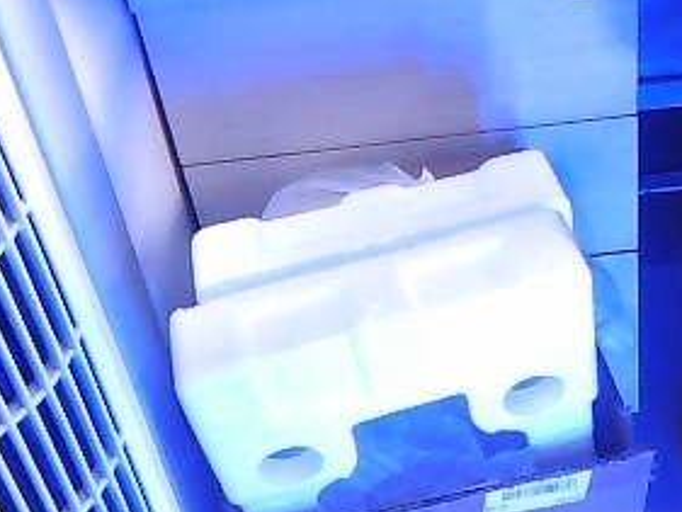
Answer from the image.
- Which is farther away in this picture, the drawer cabinet at <391, 64> or the surface at <547, 285>?
- Probably the drawer cabinet at <391, 64>.
- What depth does the camera see the surface at <100, 435> at?
- Looks like 0.691 m.
- Are the camera and the surface at <258, 137> less than 0.5 m apart? Yes or no?
- No
- From the camera, how far is the surface at <620, 35>?
- 0.866 m, roughly.
- Find the distance between the surface at <622, 447> and the drawer cabinet at <391, 64>.
- Best guess: 0.341 m.
- So how far is the surface at <100, 435> from the surface at <620, 35>?
- approx 0.498 m
- Tell me the distance between the camera and the surface at <622, 447>.
- Depth: 0.799 m.
- What's the straight distance from the surface at <258, 137> over to the surface at <547, 285>?
- Somewhere around 0.333 m.
